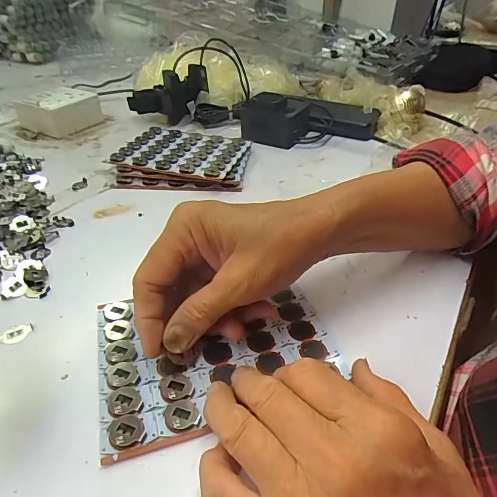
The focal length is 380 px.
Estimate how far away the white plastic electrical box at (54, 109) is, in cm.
56.9
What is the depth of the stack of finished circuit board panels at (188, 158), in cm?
47.2
